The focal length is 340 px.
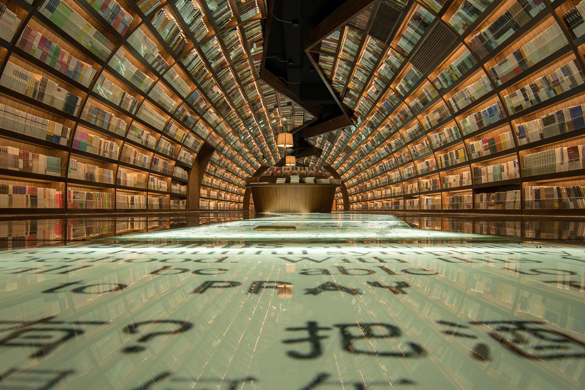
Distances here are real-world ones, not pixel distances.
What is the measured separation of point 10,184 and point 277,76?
5.58 metres

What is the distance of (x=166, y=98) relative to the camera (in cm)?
671

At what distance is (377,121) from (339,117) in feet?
3.94

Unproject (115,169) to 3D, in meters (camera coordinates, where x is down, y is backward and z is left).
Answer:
(-0.45, -6.14, 3.16)

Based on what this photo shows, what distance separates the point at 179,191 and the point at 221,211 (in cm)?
183

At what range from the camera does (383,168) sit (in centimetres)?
1155

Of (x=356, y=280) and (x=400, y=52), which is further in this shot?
(x=400, y=52)

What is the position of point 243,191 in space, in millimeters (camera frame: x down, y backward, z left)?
(-190, -20546, 2910)

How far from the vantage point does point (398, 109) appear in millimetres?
7941

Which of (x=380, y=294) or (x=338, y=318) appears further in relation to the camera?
(x=380, y=294)

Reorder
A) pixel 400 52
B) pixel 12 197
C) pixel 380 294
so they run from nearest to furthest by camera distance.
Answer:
pixel 380 294 < pixel 12 197 < pixel 400 52

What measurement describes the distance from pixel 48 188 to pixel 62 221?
1629 mm

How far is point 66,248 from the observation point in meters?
1.41

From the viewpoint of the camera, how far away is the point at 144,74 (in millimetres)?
5779

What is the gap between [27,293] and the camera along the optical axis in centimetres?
68

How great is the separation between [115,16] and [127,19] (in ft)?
0.63

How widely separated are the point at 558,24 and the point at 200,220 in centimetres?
473

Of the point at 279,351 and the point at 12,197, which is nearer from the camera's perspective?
the point at 279,351

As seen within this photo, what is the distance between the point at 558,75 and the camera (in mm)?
3994

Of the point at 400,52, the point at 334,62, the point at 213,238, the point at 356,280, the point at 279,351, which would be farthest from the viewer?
the point at 334,62

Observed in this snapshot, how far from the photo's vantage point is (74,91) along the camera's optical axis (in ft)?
15.8

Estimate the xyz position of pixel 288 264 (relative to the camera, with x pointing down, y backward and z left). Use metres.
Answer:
(0.21, -1.03, 0.01)

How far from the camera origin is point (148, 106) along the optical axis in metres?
6.49
